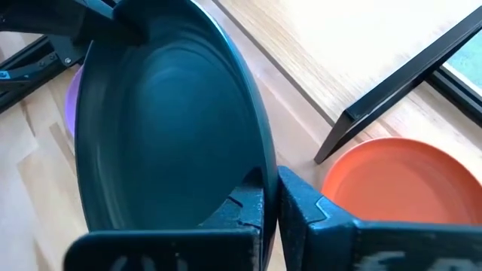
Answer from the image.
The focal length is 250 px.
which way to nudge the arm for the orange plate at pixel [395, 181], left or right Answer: Right
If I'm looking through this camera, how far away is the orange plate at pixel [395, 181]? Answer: 32.0 cm
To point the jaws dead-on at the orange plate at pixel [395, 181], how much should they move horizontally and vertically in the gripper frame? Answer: Right 18.7 cm, down 11.3 cm
